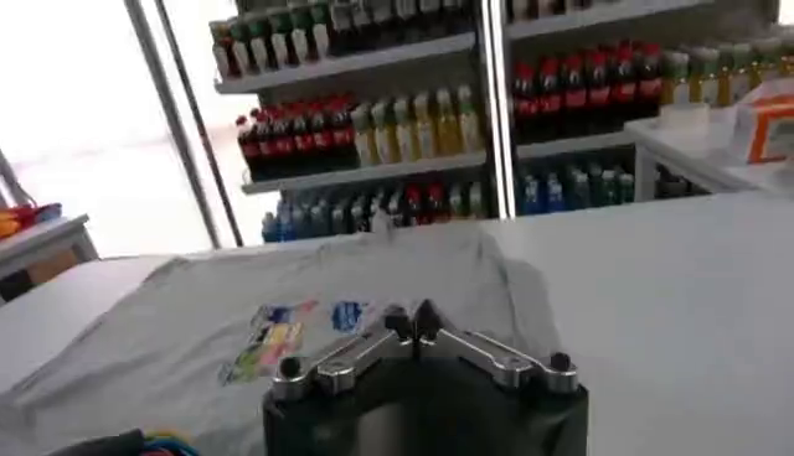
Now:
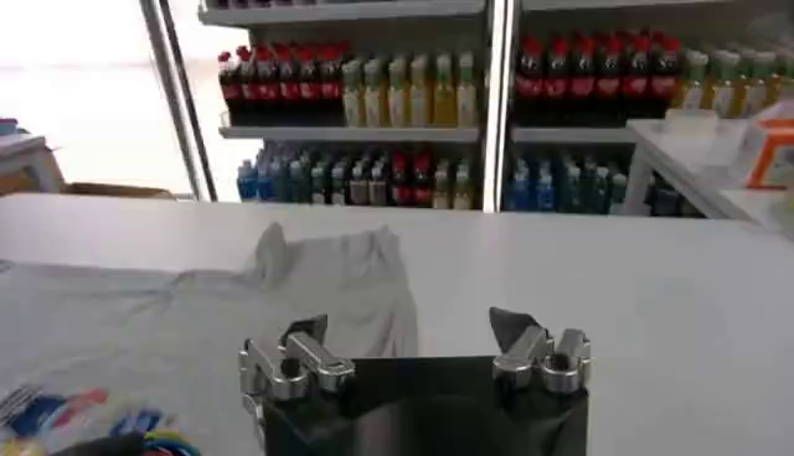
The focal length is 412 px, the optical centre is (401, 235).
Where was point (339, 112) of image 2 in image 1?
[352, 155]
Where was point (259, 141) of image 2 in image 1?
[278, 194]
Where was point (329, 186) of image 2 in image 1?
[350, 225]
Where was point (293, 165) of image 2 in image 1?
[313, 210]
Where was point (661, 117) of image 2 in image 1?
[655, 114]
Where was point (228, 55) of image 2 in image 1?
[244, 118]
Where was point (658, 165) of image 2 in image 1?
[660, 158]
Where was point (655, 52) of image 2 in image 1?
[638, 59]
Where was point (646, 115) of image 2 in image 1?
[641, 116]
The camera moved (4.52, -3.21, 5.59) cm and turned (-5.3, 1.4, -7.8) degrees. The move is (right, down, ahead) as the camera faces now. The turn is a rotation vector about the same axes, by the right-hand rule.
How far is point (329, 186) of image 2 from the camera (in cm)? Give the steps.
Match in image 1: (350, 225)
Lens distortion: small
Without the rotation = (350, 225) rotated by (5.3, -1.4, 7.8) degrees = (344, 179)
Parallax in x = 344 - 329 = 15 px
Pixels from centre = 344 - 401 = -57 px
Depth = (focal length * move right - pixels from centre * move ahead) / parallax = (412 * 4.52 - (-57) * 5.59) / 15 = (1862.24 - (-318.63)) / 15 = 2180.87 / 15 = 145.4 cm
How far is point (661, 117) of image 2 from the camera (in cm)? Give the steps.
Match in image 1: (655, 114)
Lens distortion: small
Without the rotation = (655, 114) rotated by (5.3, -1.4, 7.8) degrees = (665, 110)
Parallax in y = 110 - 117 = -7 px, too small to triangulate
Depth: about 117.8 cm
